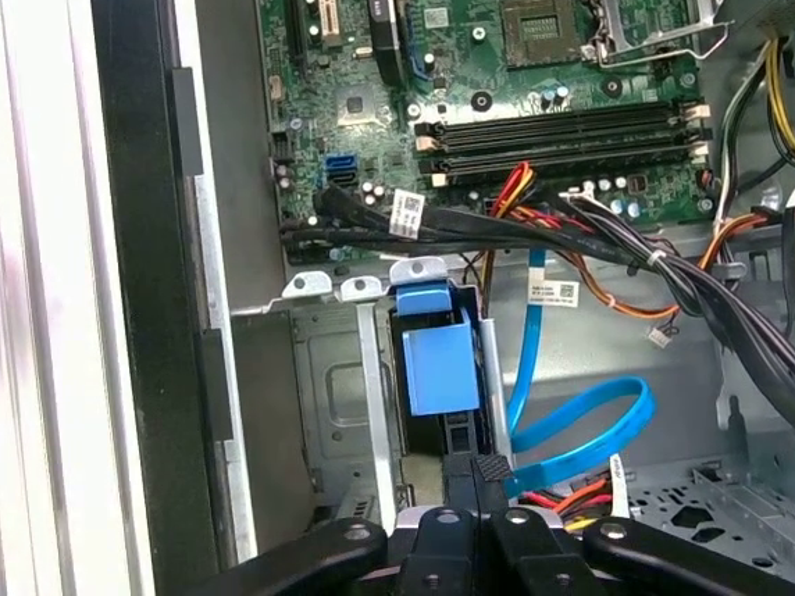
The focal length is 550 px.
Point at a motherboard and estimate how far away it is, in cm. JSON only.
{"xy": [432, 64], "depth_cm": 30.6}
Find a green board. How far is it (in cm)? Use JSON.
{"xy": [455, 2], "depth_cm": 31.3}
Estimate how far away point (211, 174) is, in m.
0.160
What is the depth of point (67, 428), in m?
0.325
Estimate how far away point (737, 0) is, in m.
0.279
